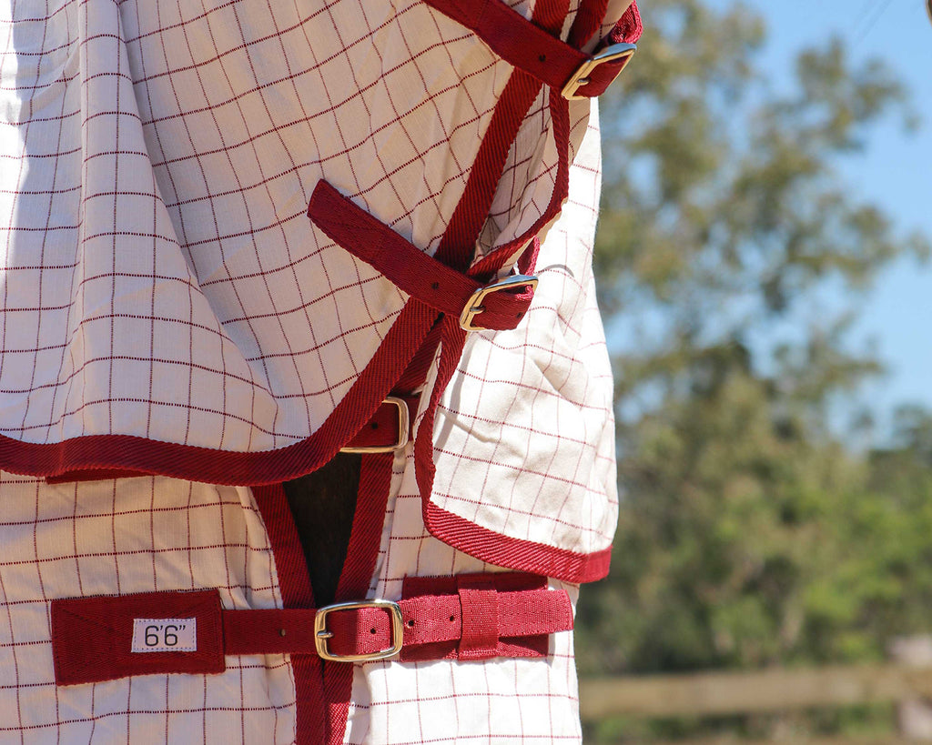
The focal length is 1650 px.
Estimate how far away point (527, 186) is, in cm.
112.0
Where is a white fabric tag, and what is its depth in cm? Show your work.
Location: (164, 634)
Endpoints: (132, 634), (197, 634)
Apparent size = 197 − 132 = 65 px
Actual size ≈ 4.5 cm
Depth = focal length × actual size / apparent size = 1650 × 4.5 / 65 = 114.2 cm
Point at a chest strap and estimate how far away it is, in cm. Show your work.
Location: (305, 632)
Endpoints: (55, 639), (570, 614)
Apparent size = √((570 − 55)² + (639 − 614)²) = 516 px
Actual size ≈ 36.3 cm
Depth = focal length × actual size / apparent size = 1650 × 36.3 / 516 = 116.1 cm
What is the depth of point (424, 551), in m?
1.20
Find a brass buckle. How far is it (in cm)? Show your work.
Location: (349, 606)
Endpoints: (314, 634), (403, 627)
Apparent size = √((403 − 314)² + (634 − 627)²) = 89 px
Actual size ≈ 6.3 cm
Depth = focal length × actual size / apparent size = 1650 × 6.3 / 89 = 116.8 cm
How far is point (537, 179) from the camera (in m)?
1.11
